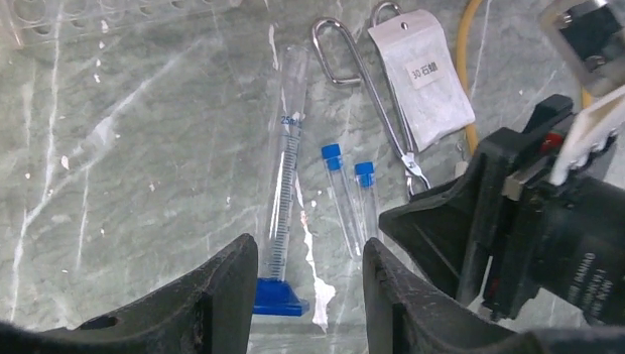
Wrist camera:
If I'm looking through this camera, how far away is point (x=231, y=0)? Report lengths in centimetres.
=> 28.7
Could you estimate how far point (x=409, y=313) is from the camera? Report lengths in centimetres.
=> 8.1
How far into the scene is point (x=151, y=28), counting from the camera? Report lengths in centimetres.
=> 27.1
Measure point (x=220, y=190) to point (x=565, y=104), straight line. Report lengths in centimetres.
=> 20.1
